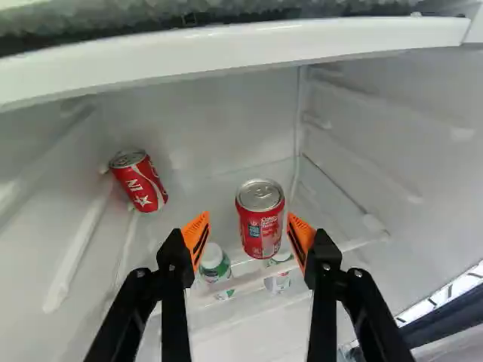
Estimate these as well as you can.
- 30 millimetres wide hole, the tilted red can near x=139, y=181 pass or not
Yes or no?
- no
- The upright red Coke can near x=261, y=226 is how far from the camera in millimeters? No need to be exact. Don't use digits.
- two hundred millimetres
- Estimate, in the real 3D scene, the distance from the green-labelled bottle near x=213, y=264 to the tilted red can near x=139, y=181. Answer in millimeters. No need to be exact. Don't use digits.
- one hundred eighty millimetres
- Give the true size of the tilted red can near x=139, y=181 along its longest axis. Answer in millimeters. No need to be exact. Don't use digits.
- one hundred thirteen millimetres
